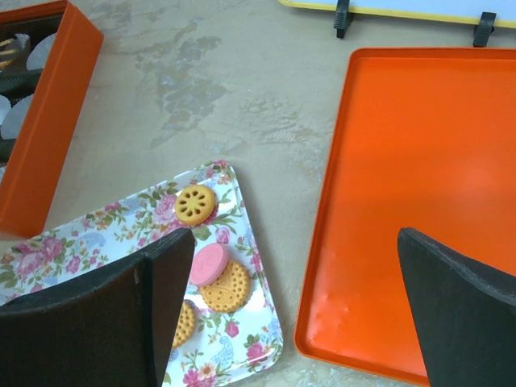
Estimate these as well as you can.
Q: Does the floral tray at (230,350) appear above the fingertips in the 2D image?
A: No
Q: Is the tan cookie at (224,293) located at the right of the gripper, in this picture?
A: No
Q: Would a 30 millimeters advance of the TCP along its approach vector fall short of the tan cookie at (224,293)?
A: Yes
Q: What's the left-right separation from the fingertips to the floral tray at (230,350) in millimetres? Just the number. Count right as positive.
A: -59
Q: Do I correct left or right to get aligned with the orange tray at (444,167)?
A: right
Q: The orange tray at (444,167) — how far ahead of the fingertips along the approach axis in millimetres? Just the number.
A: 148
